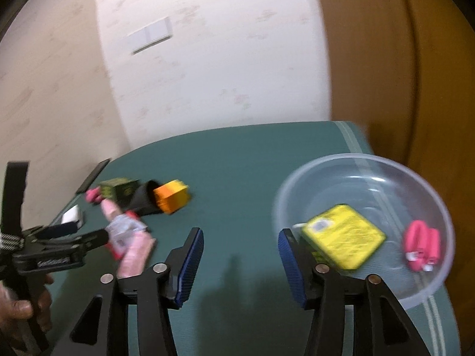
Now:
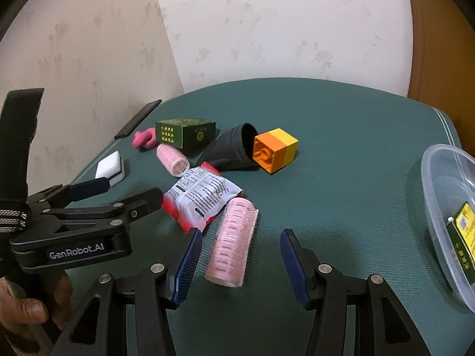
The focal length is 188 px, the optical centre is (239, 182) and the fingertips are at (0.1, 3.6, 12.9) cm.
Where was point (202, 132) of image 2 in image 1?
[130, 188]
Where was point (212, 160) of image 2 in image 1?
[132, 208]
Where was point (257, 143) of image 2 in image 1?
[156, 193]
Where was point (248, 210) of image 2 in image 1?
[145, 238]
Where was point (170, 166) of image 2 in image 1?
[108, 215]
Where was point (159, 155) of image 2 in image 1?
[102, 207]
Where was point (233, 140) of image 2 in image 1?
[142, 193]
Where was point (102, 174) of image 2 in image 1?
[66, 223]
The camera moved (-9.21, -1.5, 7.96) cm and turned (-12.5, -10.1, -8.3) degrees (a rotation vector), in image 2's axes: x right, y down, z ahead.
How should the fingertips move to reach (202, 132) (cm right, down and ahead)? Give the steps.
In image 1: (130, 188)
Lens distortion: too large to triangulate
Estimated depth ≈ 24.6 cm
Right of the camera ≈ -5.0 cm
Down from the camera ≈ -6.8 cm
Offset = (right, down, depth) − fingertips = (-5.0, -6.8, 24.6) − (0.1, 3.6, 12.9) = (-5.1, -10.4, 11.7) cm
Between the fingers? no
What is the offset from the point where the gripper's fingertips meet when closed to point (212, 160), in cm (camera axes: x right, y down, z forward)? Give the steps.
In image 1: (132, 208)
Lens distortion: too large to triangulate
Estimated depth ≈ 21.5 cm
Right of the camera = (x − centre x) × depth ÷ focal length = (212 − 239) × 21.5 ÷ 188 = -3.1 cm
Down from the camera = (y − centre y) × depth ÷ focal length = (160 − 182) × 21.5 ÷ 188 = -2.5 cm
Offset = (right, down, depth) − fingertips = (-3.1, -2.5, 21.5) − (0.1, 3.6, 12.9) = (-3.2, -6.1, 8.6) cm
Between the fingers? no
